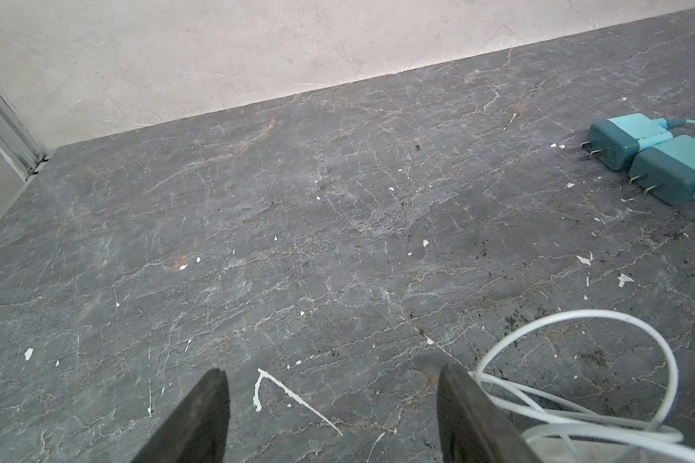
gripper approach distance the teal plug at (682, 166) (cm) = 18.1
lateral move to align with the teal plug at (682, 166) (cm; count right as positive) = 26.5
